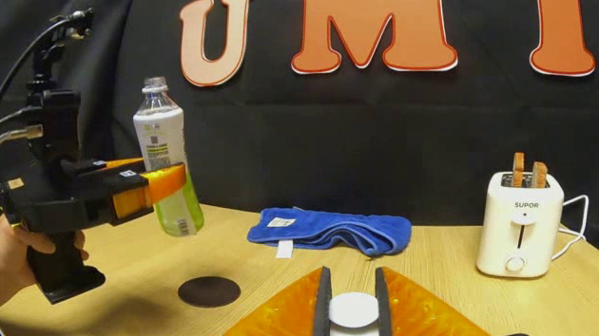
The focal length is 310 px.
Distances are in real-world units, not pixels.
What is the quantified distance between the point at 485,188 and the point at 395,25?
42.9cm

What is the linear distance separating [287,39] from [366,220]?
0.484 m

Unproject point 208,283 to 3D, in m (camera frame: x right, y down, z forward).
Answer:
(-0.155, 0.217, 0.458)

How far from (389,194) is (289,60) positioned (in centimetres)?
40.9

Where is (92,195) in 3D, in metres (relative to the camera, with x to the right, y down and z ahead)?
(-0.189, 0.033, 0.229)

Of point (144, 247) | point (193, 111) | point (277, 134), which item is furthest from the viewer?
point (193, 111)

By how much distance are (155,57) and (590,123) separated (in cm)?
116.2

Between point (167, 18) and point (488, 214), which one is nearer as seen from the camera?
point (488, 214)

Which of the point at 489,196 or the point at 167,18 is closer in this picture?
the point at 489,196

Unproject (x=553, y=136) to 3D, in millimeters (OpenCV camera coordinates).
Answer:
(486, -56, 434)

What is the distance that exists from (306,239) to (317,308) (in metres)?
0.498

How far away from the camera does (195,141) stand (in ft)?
2.665

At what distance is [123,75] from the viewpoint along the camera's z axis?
2.908 ft

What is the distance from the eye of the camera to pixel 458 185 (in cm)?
56.6

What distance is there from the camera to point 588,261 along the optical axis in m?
0.315

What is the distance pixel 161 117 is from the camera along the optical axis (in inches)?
11.69

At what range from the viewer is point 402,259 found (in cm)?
50.7

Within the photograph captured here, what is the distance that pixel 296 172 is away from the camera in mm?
722

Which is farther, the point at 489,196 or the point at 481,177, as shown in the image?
the point at 481,177

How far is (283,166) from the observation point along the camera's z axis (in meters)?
0.732

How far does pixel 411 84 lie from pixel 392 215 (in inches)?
12.56

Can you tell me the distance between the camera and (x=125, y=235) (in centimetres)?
65.3

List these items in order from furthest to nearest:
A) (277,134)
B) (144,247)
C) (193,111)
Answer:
(193,111)
(277,134)
(144,247)
